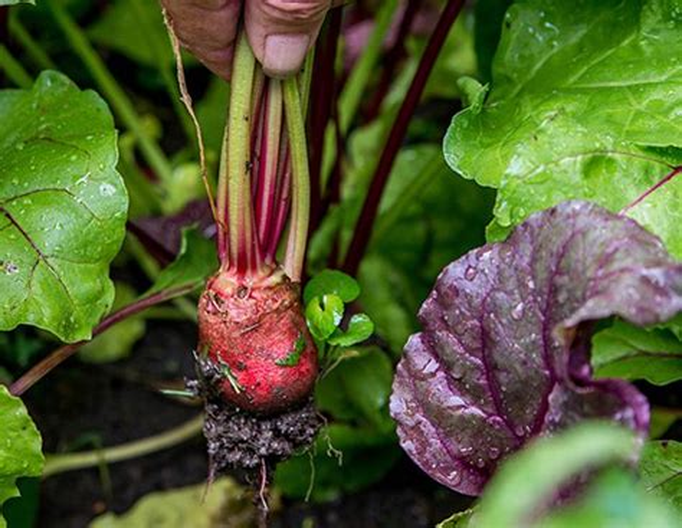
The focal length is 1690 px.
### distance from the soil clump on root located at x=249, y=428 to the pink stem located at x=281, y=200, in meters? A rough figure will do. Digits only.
0.08

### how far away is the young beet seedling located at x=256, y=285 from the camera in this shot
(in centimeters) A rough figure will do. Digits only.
54

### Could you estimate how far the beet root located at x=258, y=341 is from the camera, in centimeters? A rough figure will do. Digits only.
54

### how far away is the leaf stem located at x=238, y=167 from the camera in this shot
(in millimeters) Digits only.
525

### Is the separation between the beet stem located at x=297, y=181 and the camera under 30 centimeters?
No

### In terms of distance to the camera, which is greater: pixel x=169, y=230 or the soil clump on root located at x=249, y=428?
pixel x=169, y=230

